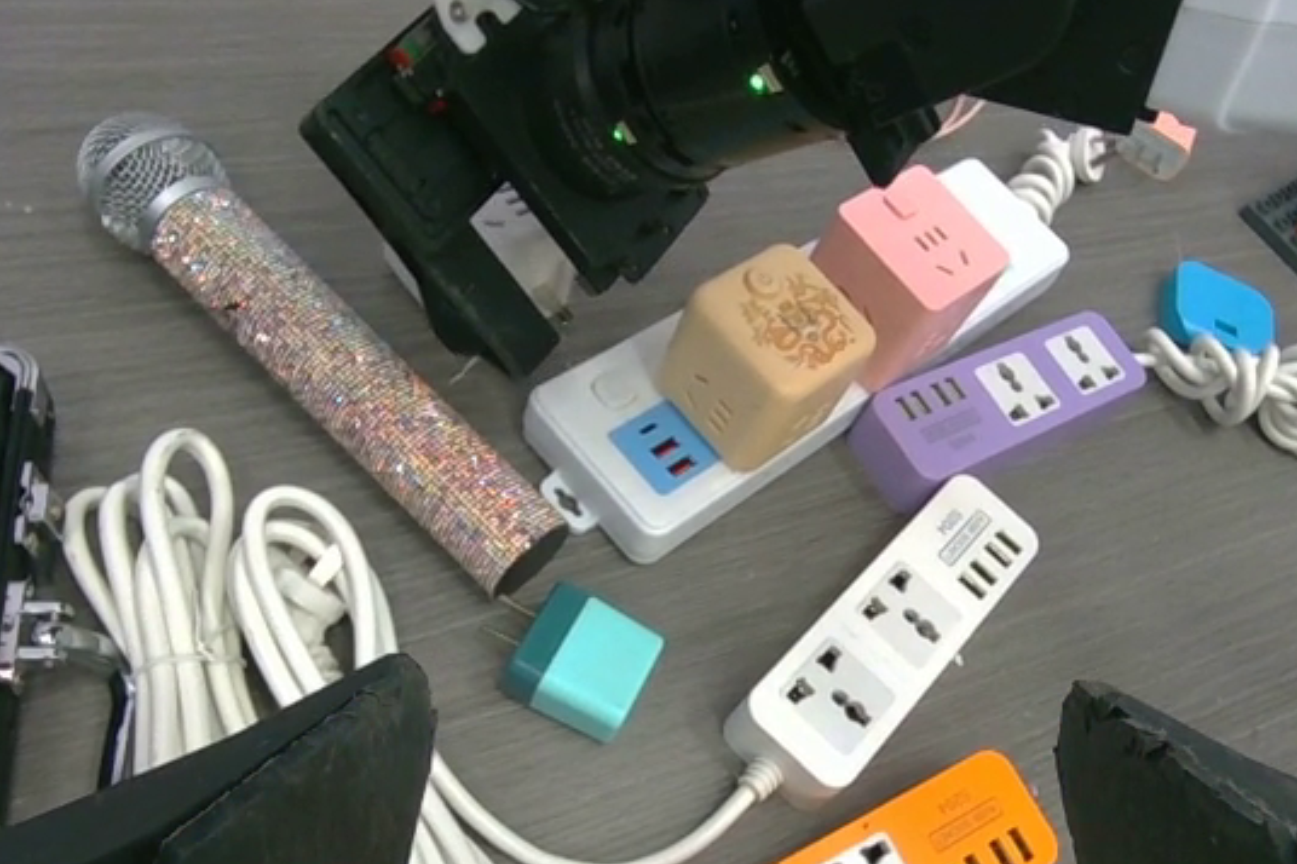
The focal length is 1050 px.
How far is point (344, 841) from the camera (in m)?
0.12
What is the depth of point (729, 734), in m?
0.39
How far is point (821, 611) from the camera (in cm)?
43.6
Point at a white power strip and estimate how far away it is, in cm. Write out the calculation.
Location: (828, 705)
Opposite edges: (838, 598), (933, 684)
Apparent size = sqrt((933 - 838)^2 + (684 - 598)^2) = 128 px
Actual size: about 4.9 cm
Depth = focal length * actual size / apparent size = 1050 * 4.9 / 128 = 40.2 cm
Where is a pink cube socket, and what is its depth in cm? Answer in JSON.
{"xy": [906, 255], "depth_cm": 41.6}
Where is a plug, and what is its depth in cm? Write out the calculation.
Location: (584, 657)
Opposite edges: (528, 634), (643, 692)
Apparent size = sqrt((643 - 528)^2 + (692 - 634)^2) = 129 px
Actual size: about 4.5 cm
Depth = focal length * actual size / apparent size = 1050 * 4.5 / 129 = 36.6 cm
